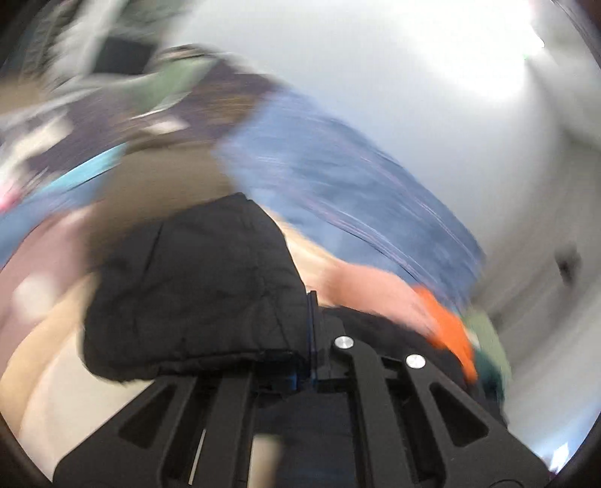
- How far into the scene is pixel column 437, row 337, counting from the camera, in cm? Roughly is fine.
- 43 cm
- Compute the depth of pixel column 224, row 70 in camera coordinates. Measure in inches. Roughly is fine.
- 34 in
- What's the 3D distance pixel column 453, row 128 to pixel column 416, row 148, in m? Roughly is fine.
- 0.31 m
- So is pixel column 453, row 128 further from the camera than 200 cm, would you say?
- nope
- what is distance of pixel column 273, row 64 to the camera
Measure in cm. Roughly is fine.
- 94 cm
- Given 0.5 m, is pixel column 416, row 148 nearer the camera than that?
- nope
